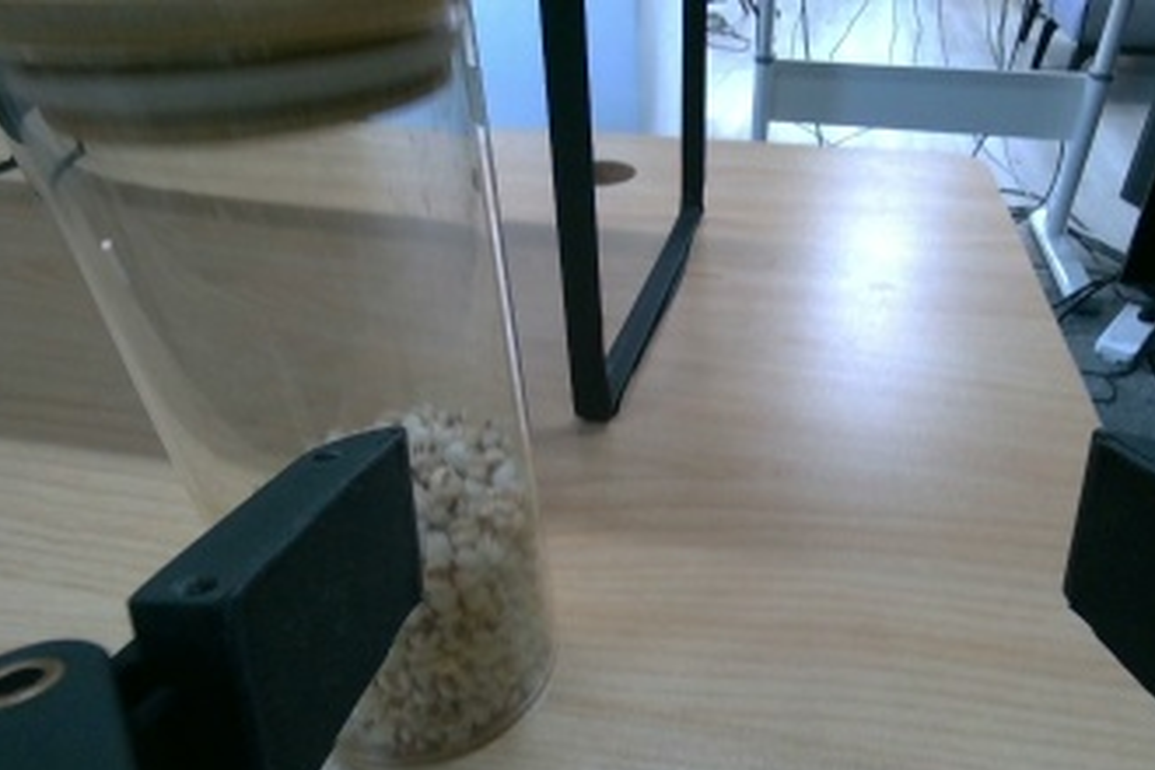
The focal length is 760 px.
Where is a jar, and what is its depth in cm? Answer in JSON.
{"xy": [250, 141], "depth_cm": 9.2}
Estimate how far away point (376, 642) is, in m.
0.087
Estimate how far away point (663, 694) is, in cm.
18.7
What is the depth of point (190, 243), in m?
0.100
